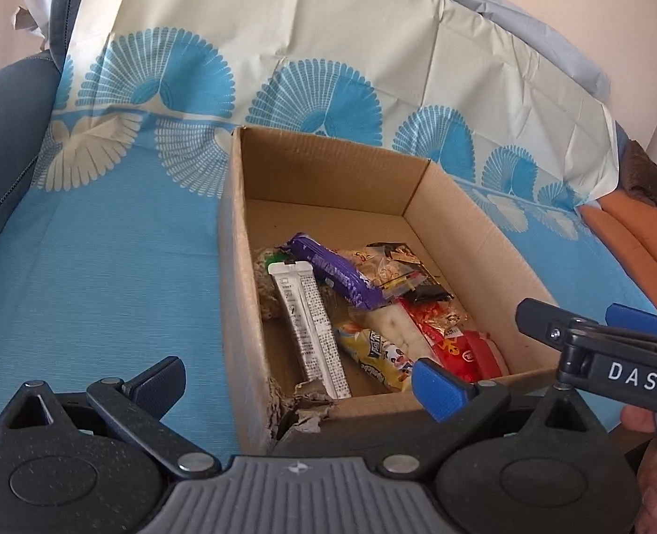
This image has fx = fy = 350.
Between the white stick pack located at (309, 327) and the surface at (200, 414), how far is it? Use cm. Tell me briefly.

Roughly 11.5 centimeters in a straight line.

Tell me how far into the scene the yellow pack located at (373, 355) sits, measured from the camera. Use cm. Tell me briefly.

28.0 centimeters from the camera.

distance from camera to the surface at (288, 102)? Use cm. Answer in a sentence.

The depth is 55.7 centimeters.

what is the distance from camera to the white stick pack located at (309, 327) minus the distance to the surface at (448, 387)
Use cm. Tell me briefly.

Approximately 16.5 centimeters.

